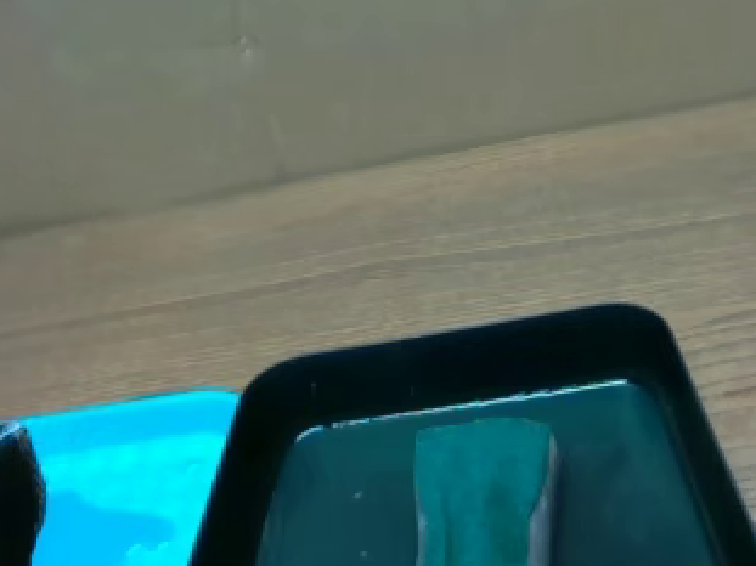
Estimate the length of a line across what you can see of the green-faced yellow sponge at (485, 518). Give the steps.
Actual size ≈ 4.7 cm
Opposite edges: (419, 518), (550, 518)
Size in pixels = 550 - 419 = 131 px
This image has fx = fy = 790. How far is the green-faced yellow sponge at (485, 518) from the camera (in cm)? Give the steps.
Depth = focal length × actual size / size in pixels = 790 × 4.7 / 131 = 28.3 cm
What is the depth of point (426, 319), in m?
0.444
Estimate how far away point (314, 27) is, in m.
0.600
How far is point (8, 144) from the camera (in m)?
0.658
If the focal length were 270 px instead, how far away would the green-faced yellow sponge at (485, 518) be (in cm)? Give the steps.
Depth = focal length × actual size / size in pixels = 270 × 4.7 / 131 = 9.7 cm
